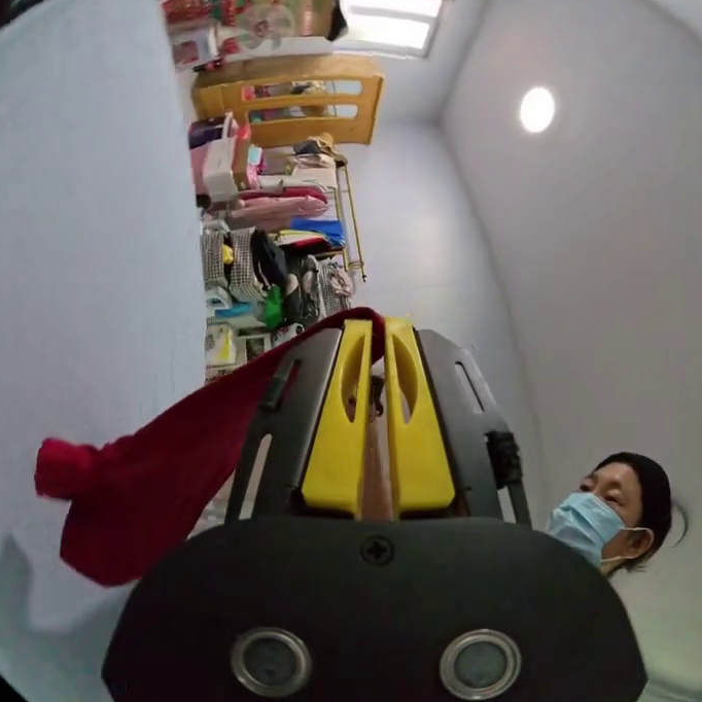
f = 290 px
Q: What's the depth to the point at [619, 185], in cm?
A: 116.9
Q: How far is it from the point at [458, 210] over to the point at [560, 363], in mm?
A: 1912
